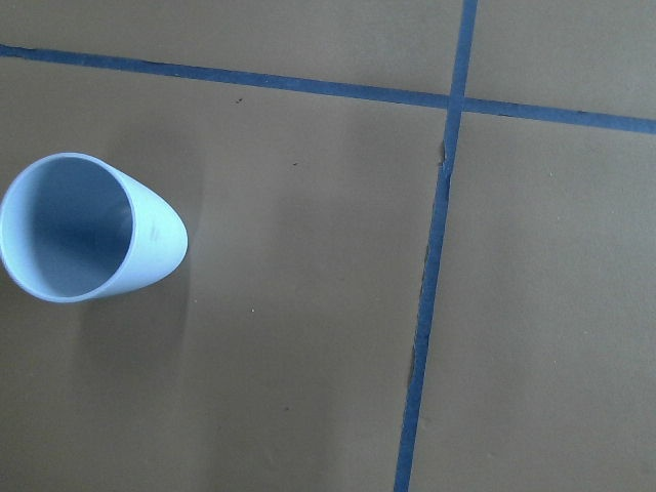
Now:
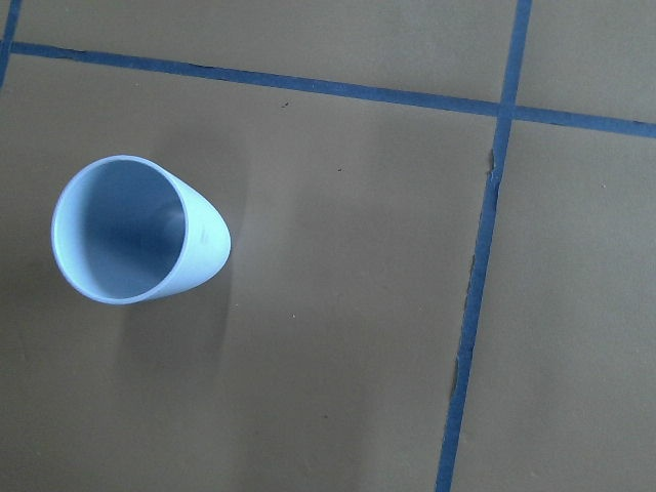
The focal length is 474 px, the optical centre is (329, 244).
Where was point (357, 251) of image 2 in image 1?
[314, 244]
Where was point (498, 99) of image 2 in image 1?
[448, 92]
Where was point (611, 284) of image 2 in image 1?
[559, 269]
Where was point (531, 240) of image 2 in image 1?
[482, 228]
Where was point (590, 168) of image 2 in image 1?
[537, 157]
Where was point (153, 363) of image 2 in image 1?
[112, 363]
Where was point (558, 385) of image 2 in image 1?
[511, 369]
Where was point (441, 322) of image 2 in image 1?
[397, 311]
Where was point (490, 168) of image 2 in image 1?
[441, 159]
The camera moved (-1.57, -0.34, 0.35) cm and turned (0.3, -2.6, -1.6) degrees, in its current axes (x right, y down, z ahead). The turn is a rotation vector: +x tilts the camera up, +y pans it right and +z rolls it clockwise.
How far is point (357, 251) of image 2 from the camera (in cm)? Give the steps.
In image 1: (314, 244)
Lens distortion: small
Without the rotation = (314, 244) rotated by (-0.3, 2.6, 1.6) degrees = (335, 246)
Shift in x = 335 - 357 = -22 px
Pixels from centre = 335 - 329 = 6 px
Depth = (focal length × move right - pixels from centre × move ahead) / shift = (474 × (-1.57) - 6 × 0.35) / (-22) = (-744.18 - 2.1) / (-22) = -746.28 / (-22) = 33.9 cm
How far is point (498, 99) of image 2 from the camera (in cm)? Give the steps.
In image 1: (448, 92)
Lens distortion: small
Without the rotation = (448, 92) rotated by (-0.3, 2.6, 1.6) degrees = (475, 97)
Shift in x = 475 - 498 = -23 px
Pixels from centre = 475 - 329 = 146 px
Depth = (focal length × move right - pixels from centre × move ahead) / shift = (474 × (-1.57) - 146 × 0.35) / (-23) = (-744.18 - 51.1) / (-23) = -795.28 / (-23) = 34.6 cm
